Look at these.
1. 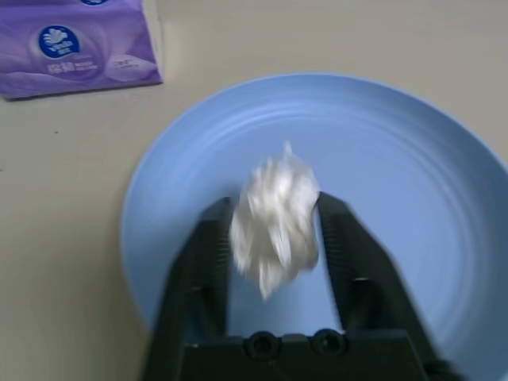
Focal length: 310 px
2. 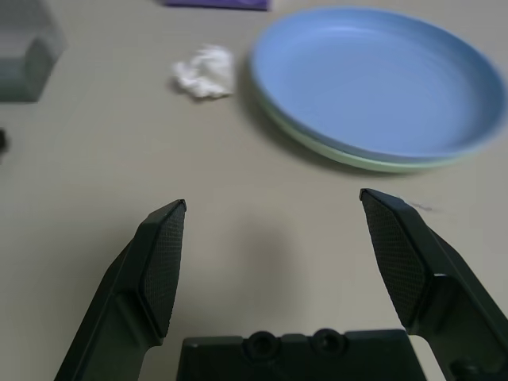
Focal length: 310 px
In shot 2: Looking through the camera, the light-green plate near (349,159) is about 21.4 centimeters away.
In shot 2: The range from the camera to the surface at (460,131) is 25.3 centimeters.
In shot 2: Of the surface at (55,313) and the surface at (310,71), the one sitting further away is the surface at (310,71).
